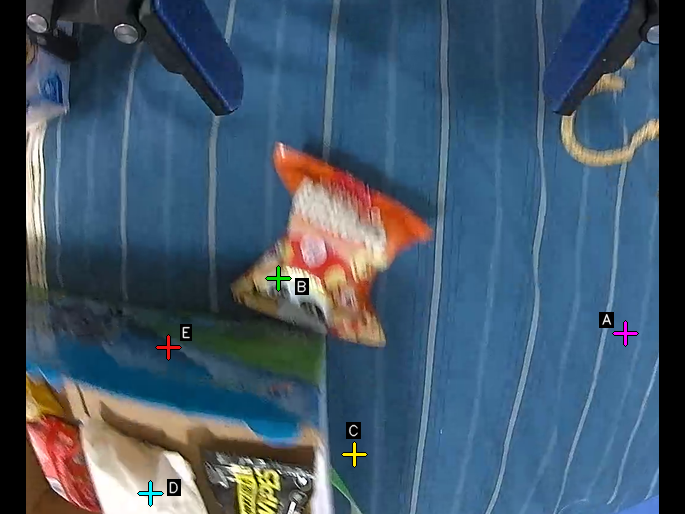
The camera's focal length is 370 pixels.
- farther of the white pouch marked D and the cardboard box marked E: The white pouch
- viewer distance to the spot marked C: 23.1 centimeters
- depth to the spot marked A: 20.4 centimeters
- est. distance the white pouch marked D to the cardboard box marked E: 13.0 centimeters
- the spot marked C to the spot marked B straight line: 13.4 centimeters
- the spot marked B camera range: 19.8 centimeters
